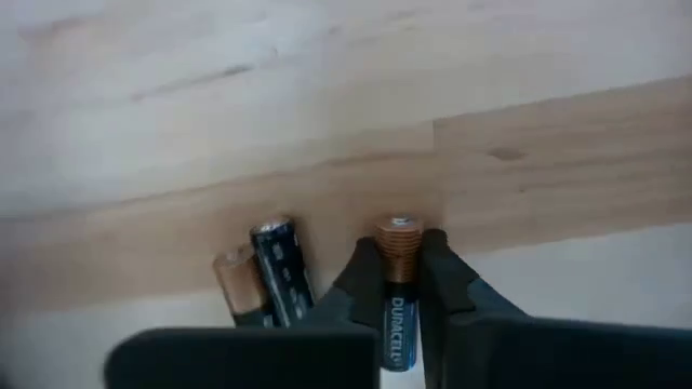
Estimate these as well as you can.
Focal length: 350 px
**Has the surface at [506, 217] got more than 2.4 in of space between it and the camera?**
Yes

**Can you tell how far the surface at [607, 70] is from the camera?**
Approximately 3.4 in

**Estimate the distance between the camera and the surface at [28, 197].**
Approximately 4.2 in

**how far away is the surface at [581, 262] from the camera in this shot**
Approximately 4.1 in

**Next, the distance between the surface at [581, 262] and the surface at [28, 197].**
Approximately 6.6 in

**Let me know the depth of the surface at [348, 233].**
Approximately 4.1 in

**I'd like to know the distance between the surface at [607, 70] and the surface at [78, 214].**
Approximately 6.0 in

